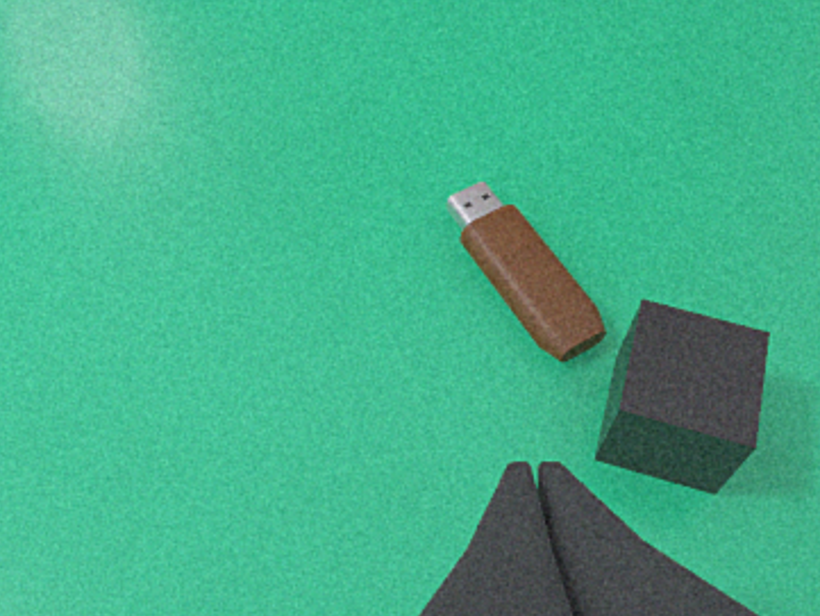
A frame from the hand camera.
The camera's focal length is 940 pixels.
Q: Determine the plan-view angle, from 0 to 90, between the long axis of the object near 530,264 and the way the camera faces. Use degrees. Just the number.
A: 33
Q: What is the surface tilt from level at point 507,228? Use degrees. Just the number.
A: 1
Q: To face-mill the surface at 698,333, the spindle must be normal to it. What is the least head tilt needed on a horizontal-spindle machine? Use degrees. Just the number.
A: 90
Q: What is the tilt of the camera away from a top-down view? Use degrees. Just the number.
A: 31
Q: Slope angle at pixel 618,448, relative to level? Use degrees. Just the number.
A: 90
